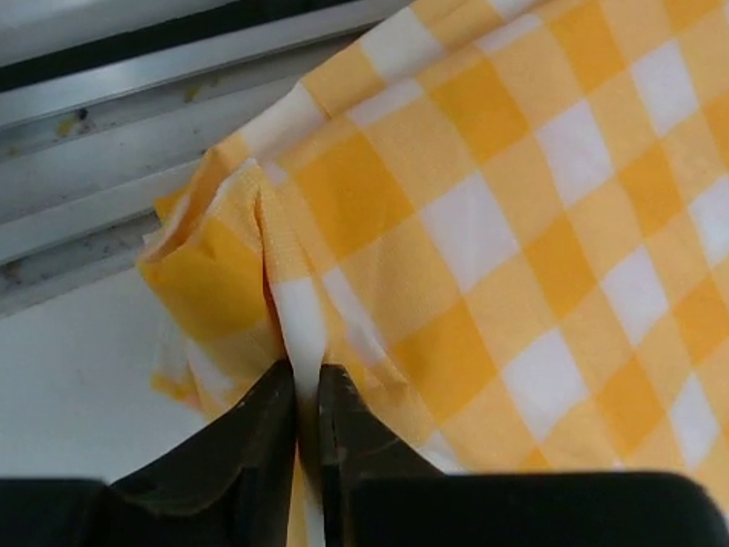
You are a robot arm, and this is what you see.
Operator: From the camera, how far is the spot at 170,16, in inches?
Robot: 6.7 inches
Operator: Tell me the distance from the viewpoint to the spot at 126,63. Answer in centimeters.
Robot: 15.8 centimeters
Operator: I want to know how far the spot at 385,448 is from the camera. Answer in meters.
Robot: 0.088 meters
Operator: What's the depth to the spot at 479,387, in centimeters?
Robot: 16.9 centimeters
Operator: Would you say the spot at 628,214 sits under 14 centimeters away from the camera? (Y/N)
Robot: N
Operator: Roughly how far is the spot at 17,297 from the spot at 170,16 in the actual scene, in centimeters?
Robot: 8.8 centimeters
